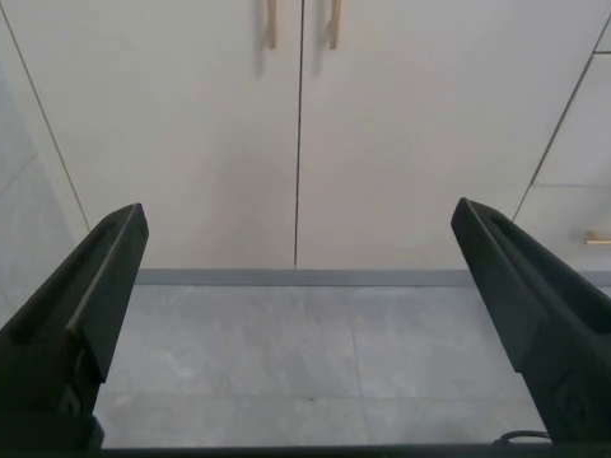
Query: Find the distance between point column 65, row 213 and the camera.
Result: It's about 76.9 centimetres away.
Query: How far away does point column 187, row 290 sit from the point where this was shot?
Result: Around 102.2 centimetres.
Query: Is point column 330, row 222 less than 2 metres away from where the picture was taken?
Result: Yes.
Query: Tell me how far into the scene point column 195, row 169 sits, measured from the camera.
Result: Maybe 71.5 centimetres.
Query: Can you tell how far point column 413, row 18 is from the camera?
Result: 56.5 centimetres from the camera.
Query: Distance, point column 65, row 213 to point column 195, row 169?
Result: It's about 28.8 centimetres.
